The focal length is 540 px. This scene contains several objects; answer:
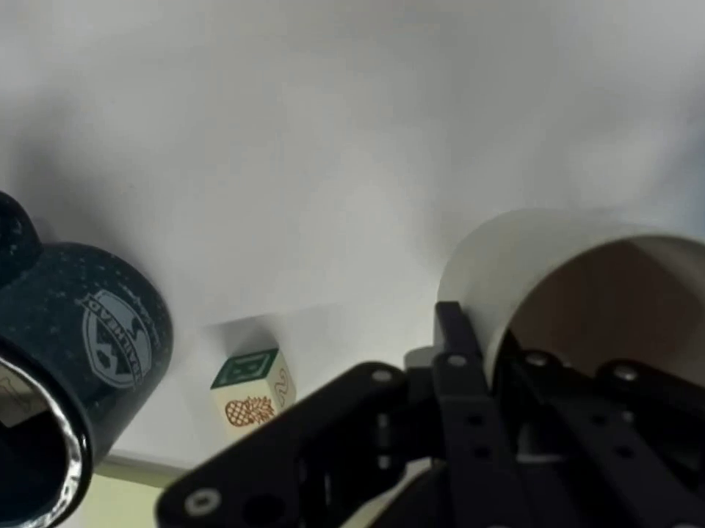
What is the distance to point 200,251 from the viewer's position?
0.879 feet

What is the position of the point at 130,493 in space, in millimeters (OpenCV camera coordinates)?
(-128, 133, 316)

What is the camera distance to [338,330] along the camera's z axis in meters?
0.278

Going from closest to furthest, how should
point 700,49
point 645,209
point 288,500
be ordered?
point 288,500, point 700,49, point 645,209

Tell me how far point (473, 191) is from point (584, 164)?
49 millimetres

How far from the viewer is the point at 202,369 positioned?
0.294m

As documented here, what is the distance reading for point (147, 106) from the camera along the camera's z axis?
243 mm

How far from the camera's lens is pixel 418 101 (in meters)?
0.232

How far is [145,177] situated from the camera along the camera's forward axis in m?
0.256

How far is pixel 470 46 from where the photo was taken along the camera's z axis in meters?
0.222

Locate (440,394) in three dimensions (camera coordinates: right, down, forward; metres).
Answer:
(0.018, 0.027, 0.108)

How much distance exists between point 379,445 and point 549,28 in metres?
0.182

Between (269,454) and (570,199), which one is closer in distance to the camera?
(269,454)

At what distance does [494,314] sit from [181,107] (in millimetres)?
174

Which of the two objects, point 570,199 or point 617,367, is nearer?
point 617,367

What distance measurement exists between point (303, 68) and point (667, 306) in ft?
0.555

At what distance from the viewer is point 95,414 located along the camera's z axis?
21.2 cm

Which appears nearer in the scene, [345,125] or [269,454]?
[269,454]

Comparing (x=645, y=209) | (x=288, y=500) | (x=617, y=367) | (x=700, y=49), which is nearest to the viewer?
(x=288, y=500)

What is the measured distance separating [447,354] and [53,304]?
16.6 centimetres

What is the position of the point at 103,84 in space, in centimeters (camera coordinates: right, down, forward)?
(-10.9, -7.9, 24.2)

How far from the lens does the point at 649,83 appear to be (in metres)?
0.220

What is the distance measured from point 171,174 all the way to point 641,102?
210 millimetres
